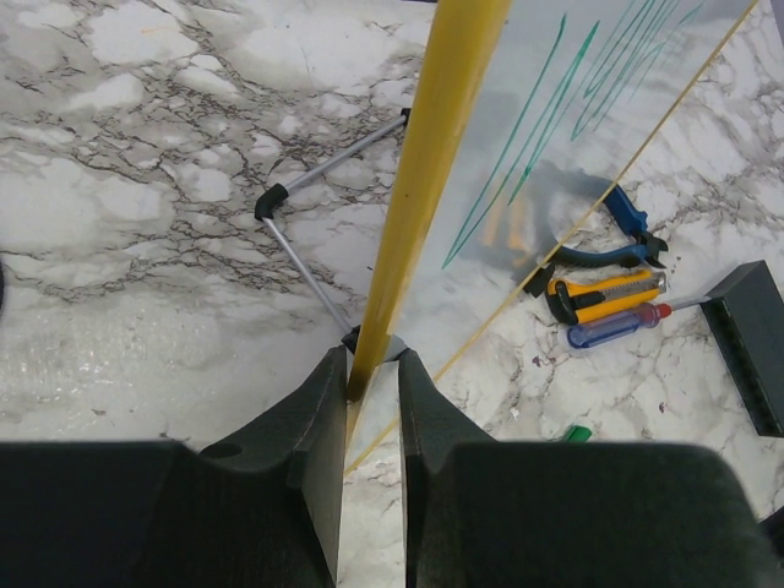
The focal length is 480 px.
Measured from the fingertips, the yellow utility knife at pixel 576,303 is 278 millimeters away.
